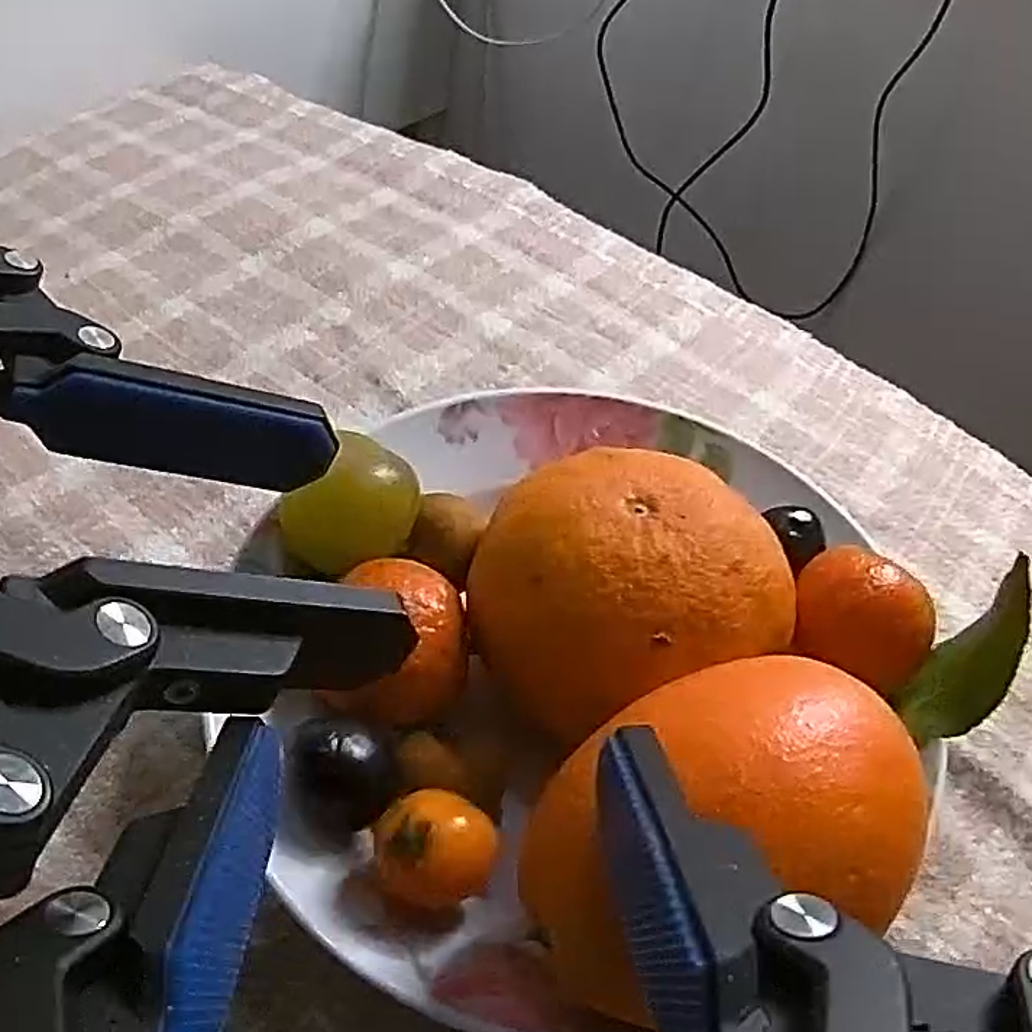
For the small orange tomato at x=436, y=843, the width is 0.023m.
The distance from the small orange tomato at x=436, y=843 to the dark fruit at x=348, y=770 is 0.025m.
From the camera's viewpoint, the closer of the green fruit at x=348, y=516 and the floral white plate at x=476, y=973 is the floral white plate.
